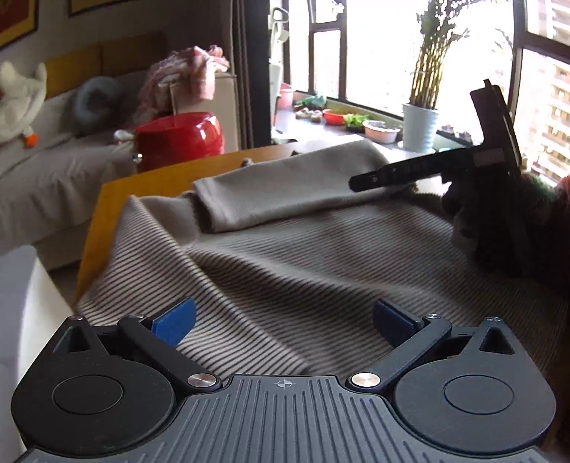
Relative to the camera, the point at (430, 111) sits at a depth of 161 cm.
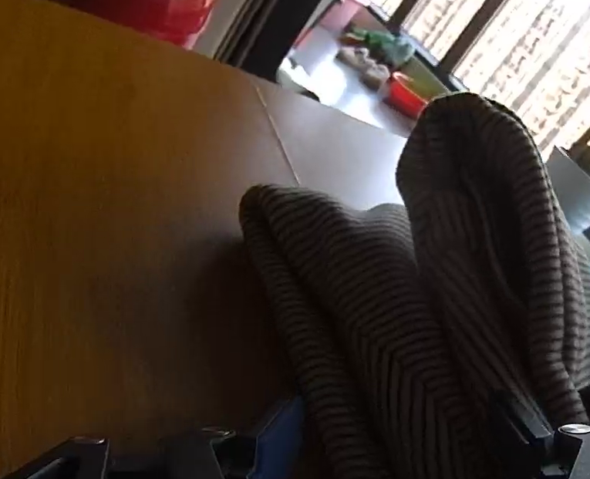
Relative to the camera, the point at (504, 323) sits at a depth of 15 cm.
